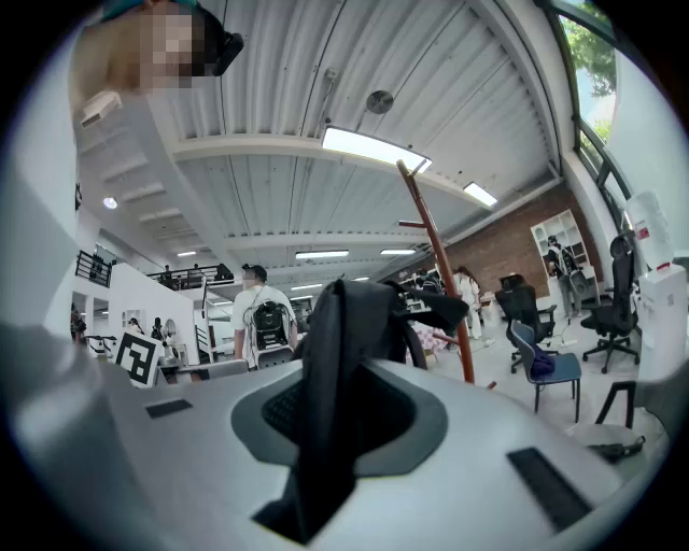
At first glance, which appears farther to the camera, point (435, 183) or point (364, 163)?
point (435, 183)

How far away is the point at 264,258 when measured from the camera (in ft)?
12.87

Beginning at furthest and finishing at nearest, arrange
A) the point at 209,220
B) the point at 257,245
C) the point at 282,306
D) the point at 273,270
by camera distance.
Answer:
1. the point at 273,270
2. the point at 257,245
3. the point at 209,220
4. the point at 282,306

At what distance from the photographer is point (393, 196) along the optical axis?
8.575 feet

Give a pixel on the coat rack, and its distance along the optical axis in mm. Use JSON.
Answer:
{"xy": [436, 246], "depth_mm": 484}

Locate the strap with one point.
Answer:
[322, 356]

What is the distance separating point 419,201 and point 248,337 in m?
1.60

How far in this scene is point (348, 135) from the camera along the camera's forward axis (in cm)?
110.7

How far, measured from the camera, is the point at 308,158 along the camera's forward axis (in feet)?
5.34

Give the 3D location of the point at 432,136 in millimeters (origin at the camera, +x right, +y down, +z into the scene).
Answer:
(1048, -1736, 1482)

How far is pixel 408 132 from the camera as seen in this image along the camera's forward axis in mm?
1450

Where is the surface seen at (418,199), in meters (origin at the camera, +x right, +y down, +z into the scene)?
(0.252, -0.274, 0.516)

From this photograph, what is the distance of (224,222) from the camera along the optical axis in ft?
7.42

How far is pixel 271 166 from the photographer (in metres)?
1.60

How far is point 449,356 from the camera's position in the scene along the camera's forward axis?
2511 millimetres

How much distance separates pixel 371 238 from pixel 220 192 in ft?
10.44

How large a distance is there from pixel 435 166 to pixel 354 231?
2133 mm

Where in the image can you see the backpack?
(377,313)

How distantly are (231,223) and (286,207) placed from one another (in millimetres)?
1025

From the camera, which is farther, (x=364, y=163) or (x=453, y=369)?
(x=453, y=369)
